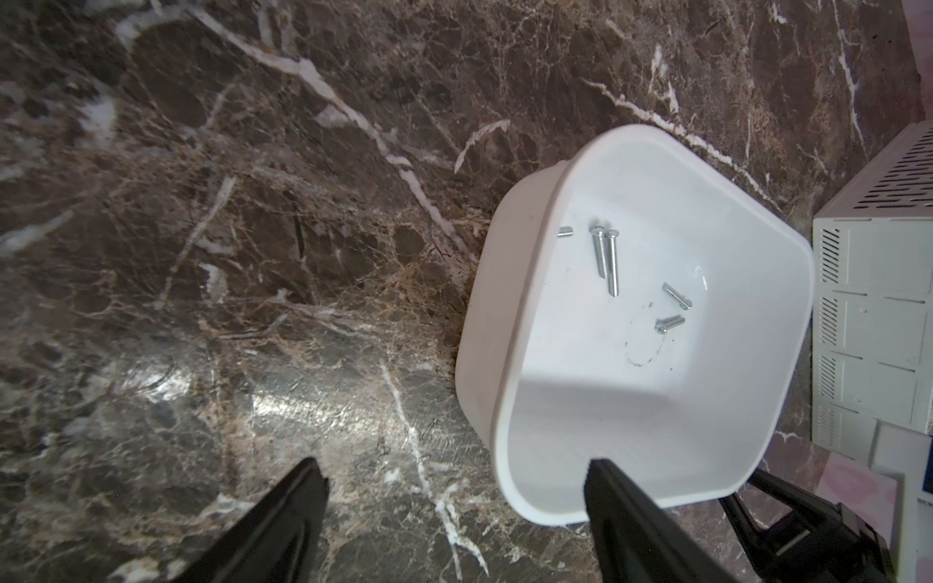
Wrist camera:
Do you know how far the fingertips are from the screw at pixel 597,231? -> 16.7 centimetres.
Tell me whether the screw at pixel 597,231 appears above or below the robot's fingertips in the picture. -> Above.
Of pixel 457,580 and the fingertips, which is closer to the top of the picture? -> The fingertips.
